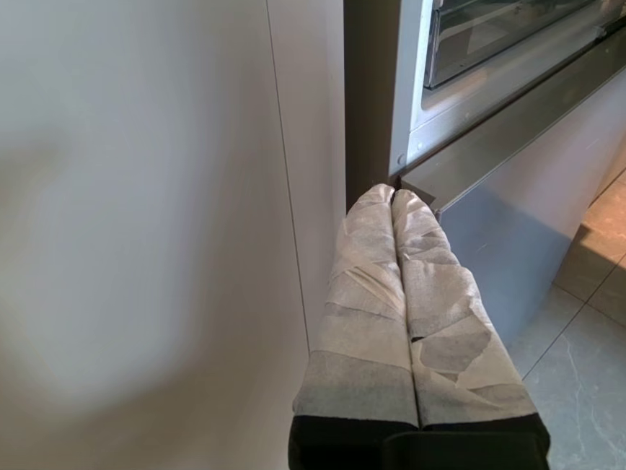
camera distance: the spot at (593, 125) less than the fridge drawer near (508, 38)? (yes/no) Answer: no
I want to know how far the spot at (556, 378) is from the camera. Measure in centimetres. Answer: Somewhere near 114 cm.
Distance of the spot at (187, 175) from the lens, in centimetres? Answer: About 31 cm.
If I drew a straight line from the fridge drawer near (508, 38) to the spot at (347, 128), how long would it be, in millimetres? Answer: approx 247 mm
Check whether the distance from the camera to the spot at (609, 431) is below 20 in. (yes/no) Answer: no
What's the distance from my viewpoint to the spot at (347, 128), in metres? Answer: 0.44 m from the camera.
